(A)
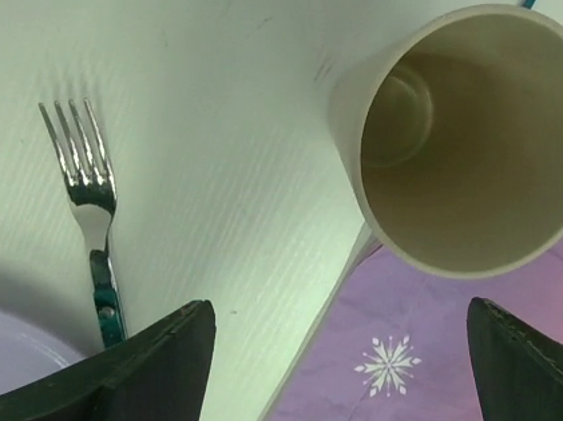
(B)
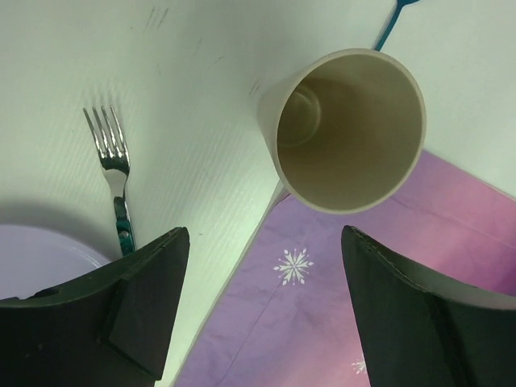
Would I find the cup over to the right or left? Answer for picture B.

right

